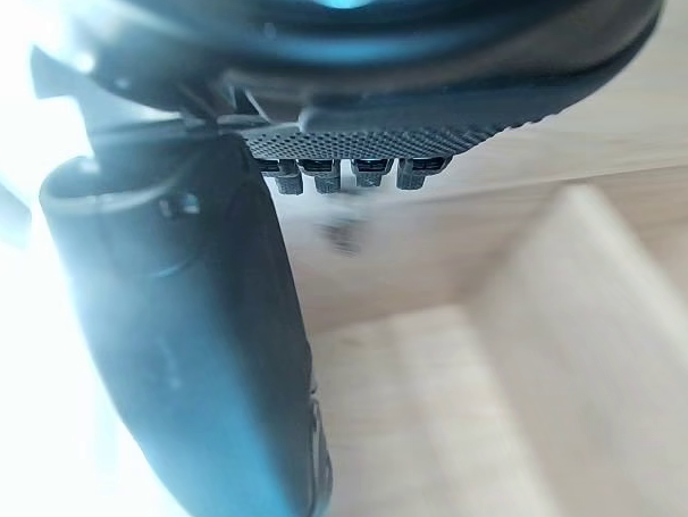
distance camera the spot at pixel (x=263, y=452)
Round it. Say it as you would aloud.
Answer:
Seven centimetres.
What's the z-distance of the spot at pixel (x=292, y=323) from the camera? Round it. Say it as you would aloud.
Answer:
Seven centimetres.
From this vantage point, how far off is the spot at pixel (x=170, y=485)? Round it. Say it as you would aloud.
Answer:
Seven centimetres.
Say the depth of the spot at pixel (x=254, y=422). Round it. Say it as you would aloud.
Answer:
Six centimetres.
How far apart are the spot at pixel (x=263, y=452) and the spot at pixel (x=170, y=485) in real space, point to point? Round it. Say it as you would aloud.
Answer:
Two centimetres.
